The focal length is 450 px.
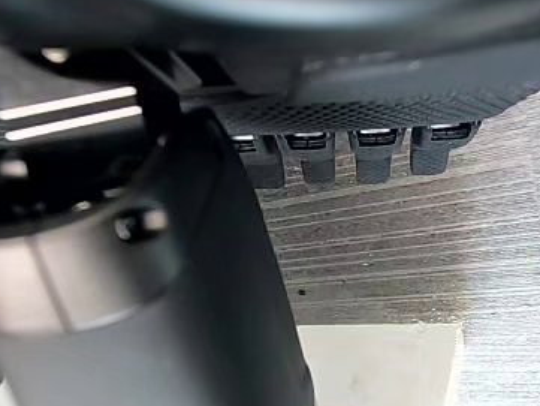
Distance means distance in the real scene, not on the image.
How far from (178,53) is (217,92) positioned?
11mm

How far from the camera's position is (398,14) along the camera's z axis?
0.151 ft

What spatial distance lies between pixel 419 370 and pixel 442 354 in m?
0.042

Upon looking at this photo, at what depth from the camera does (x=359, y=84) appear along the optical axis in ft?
0.200

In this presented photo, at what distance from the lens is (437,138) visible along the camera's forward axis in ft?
0.331

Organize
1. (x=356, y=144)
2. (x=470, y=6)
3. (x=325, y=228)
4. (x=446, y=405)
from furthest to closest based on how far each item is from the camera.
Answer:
(x=325, y=228)
(x=446, y=405)
(x=356, y=144)
(x=470, y=6)

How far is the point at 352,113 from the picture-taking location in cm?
8.1

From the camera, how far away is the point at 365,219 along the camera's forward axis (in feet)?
2.361

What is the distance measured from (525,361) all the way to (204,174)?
2.616ft

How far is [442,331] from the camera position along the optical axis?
0.619 metres

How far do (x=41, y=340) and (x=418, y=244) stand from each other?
693 millimetres

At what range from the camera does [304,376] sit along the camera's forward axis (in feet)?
0.277

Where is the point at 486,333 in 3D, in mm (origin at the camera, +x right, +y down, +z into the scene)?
(355, 214, 688)

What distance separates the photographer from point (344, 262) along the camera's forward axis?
2.466 ft

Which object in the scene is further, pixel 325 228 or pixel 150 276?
pixel 325 228

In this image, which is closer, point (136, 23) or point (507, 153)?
point (136, 23)

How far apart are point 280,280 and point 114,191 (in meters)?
0.037

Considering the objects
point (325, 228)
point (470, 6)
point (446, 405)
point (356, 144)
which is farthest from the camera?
point (325, 228)

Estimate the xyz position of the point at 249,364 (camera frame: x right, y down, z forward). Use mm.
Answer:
(-3, 22, 61)

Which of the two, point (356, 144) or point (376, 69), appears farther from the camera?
point (356, 144)

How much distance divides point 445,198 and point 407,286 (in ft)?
0.533

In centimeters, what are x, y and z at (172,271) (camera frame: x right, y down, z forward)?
(-1.0, 0.8, 5.1)

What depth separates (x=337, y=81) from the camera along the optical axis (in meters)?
0.061
